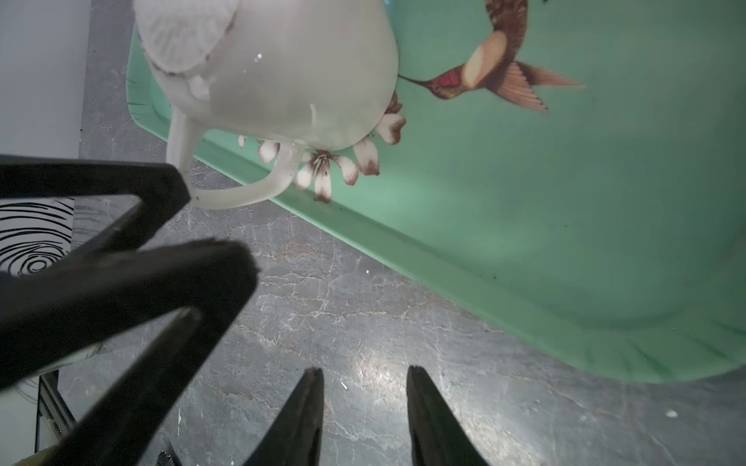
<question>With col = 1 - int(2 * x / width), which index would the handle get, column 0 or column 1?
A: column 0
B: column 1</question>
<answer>B</answer>
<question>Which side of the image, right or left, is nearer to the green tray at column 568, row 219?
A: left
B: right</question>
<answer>B</answer>
